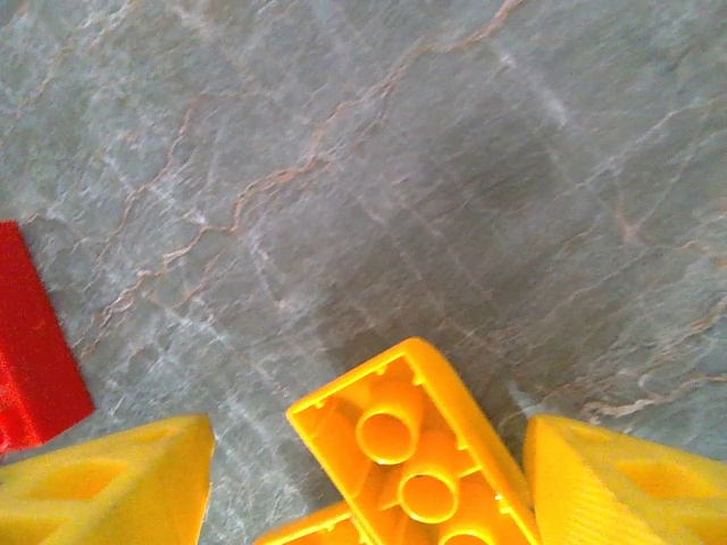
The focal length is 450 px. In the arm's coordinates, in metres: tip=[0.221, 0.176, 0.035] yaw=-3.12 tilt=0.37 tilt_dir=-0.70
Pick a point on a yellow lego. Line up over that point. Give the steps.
Yellow lego: at (398, 436)
Where the gripper would land: (372, 431)
Gap right in the image ≈ 0.006 m
Gap up in the image ≈ -0.001 m
Image right, in the arm's axes = (cos(yaw), sin(yaw)) = (cos(-3.12), sin(-3.12)) = (-1.000, -0.022)
Image up, in the arm's axes = (-sin(yaw), cos(yaw)) = (0.022, -1.000)
Move = gap right × image right + gap up × image up = 0.006 × (-1.000, -0.022) + (-0.001) × (0.022, -1.000) = (-0.006, 0.001) m
New position = tip + move = (0.221, 0.176) + (-0.006, 0.001) = (0.215, 0.177) m
Distance to move = √((-0.006)² + 0.001²) = 0.006 m
Lined up already (within 0.02 m)? 0.006 < 0.02, so yes
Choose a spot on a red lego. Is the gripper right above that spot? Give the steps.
Red lego: at (28, 342)
Where the gripper would land: (372, 431)
Gap right in the image ≈ -0.103 m
Gap up in the image ≈ 0.008 m
Image right, in the arm's axes = (cos(yaw), sin(yaw)) = (cos(-3.12), sin(-3.12)) = (-1.000, -0.022)
Image up, in the arm's axes = (-sin(yaw), cos(yaw)) = (0.022, -1.000)
Move = gap right × image right + gap up × image up = -0.103 × (-1.000, -0.022) + 0.008 × (0.022, -1.000) = (0.103, -0.006) m
New position = tip + move = (0.221, 0.176) + (0.103, -0.006) = (0.324, 0.170) m
Distance to move = √(0.103² + (-0.006)²) = 0.103 m
Lined up (within 0.02 m)? 0.103 ≥ 0.02, so no
